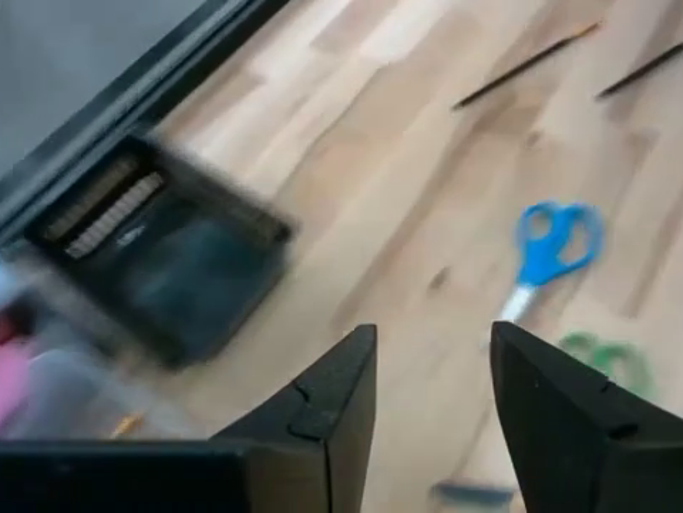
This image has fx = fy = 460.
Nudging the blue-handled scissors near 547,255 sideways with fingers on its left side in the camera's view: toward the gripper or away from the gripper?
Answer:
Away from the gripper
Sweeping left in the camera image, does the gripper travel toward or away from the blue-handled scissors near 547,255?
Answer:
Away from
